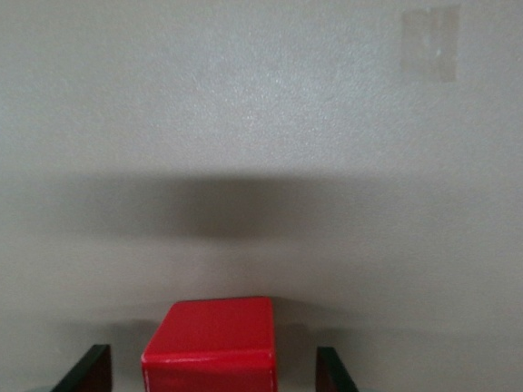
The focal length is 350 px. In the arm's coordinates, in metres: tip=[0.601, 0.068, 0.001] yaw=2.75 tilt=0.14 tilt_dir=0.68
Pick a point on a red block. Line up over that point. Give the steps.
Red block: pixel (209, 369)
Where the gripper would land: (215, 354)
Error right in the image ≈ 0.004 m
Error up in the image ≈ 0.020 m, ignoring height (the point only appears below the landing spot because of the viewpoint)
Image right, in the arm's axes = (cos(yaw), sin(yaw)) = (cos(2.75), sin(2.75)) = (-0.924, 0.382)
Image up, in the arm's axes = (-sin(yaw), cos(yaw)) = (-0.382, -0.924)
Move = error right · image right + error up · image up = 0.004 · (-0.924, 0.382) + 0.020 · (-0.382, -0.924) = (-0.011, -0.017) m
New position = tip + move = (0.601, 0.068) + (-0.011, -0.017) = (0.590, 0.051) m
Length of the move = √((-0.011)² + (-0.017)²) = 0.02025 m
Lined up before moving (within 0.02 m)? 0.02025 ≥ 0.02, so no
